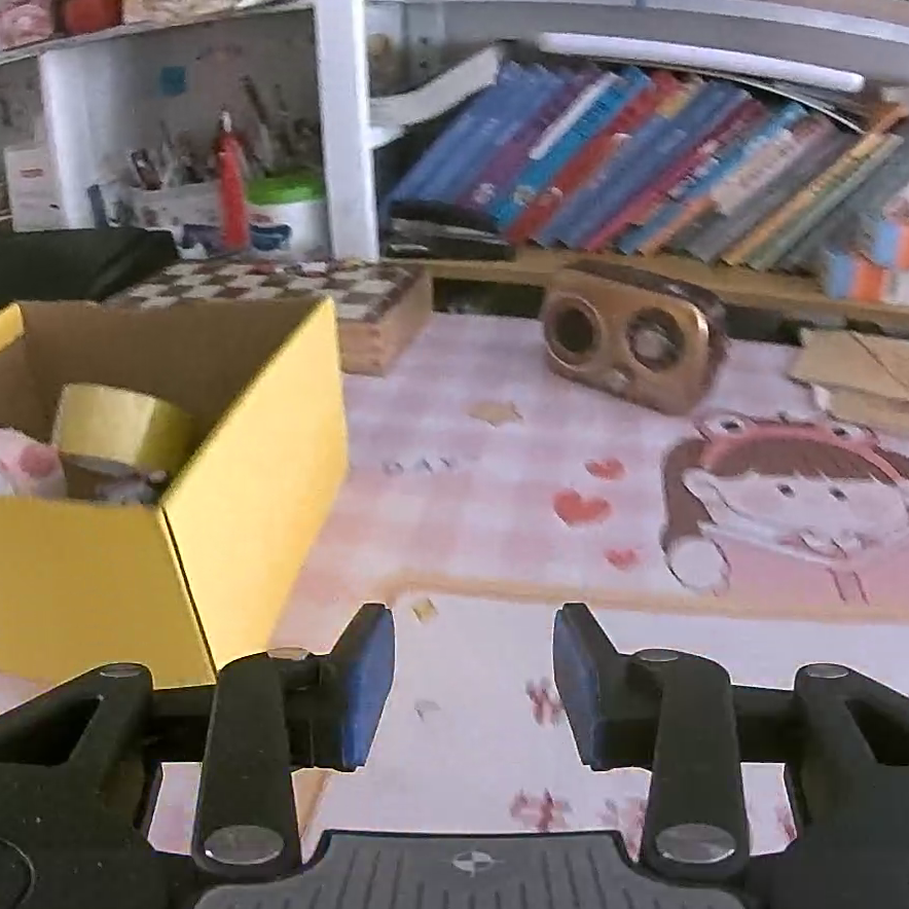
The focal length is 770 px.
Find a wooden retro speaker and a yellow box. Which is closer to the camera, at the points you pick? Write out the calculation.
Wooden retro speaker: at (630, 332), depth ≈ 53.5 cm
Yellow box: at (31, 588), depth ≈ 28.3 cm
Compare the depths: 28.3 < 53.5
Closer to the camera: yellow box
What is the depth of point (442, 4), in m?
0.82
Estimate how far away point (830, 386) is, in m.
0.57
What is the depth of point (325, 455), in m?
0.44
